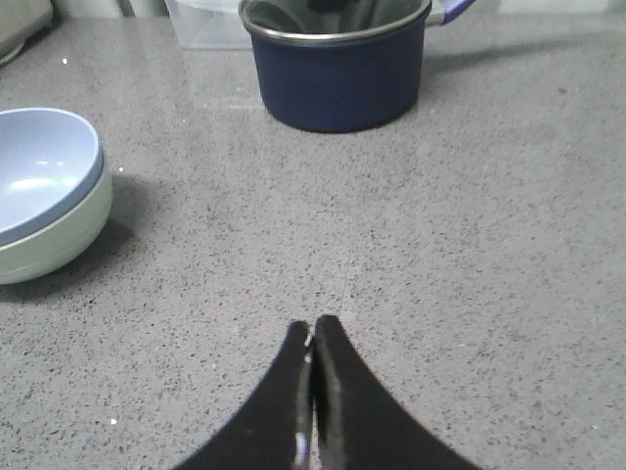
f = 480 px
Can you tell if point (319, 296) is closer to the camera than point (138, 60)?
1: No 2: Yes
2
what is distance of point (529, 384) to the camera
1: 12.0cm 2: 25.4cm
2
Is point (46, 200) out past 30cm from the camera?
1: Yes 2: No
1
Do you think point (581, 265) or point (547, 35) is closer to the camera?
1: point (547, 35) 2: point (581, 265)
2
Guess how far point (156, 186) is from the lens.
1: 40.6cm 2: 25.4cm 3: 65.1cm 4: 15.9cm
1
